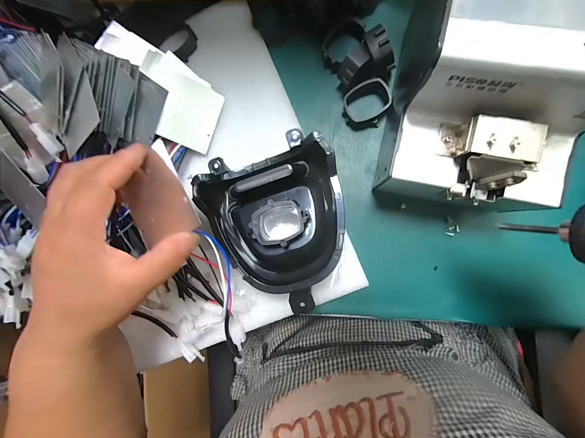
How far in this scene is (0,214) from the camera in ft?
1.027

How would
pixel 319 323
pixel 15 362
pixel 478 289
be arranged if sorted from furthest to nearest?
pixel 319 323
pixel 478 289
pixel 15 362

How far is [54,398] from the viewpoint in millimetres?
212

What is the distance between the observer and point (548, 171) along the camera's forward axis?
206 millimetres

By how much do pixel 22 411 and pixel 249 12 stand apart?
0.421m

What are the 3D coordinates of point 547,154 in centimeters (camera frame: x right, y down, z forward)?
(19.6, -5.0, 20.9)

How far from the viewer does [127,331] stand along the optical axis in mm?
310

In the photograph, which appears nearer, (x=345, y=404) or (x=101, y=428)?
(x=345, y=404)

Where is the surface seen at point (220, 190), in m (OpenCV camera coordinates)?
(-0.071, -0.028, 0.268)

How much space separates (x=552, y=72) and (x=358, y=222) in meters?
0.184

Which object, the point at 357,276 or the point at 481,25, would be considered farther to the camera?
the point at 357,276

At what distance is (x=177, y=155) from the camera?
0.955 ft

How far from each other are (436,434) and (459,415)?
0.023 m

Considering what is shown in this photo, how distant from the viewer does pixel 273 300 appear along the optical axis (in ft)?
0.969

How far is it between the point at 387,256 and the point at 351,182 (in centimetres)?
8.8

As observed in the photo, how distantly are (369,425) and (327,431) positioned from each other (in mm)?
31

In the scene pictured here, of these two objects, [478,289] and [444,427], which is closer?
[444,427]

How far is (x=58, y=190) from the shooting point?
183mm

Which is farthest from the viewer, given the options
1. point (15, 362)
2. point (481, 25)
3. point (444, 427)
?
point (15, 362)

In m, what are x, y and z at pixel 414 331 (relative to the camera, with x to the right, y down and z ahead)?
(0.133, 0.122, 0.295)

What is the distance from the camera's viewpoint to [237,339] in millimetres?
289

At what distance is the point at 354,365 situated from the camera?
0.813 ft

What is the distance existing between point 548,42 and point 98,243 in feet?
0.941
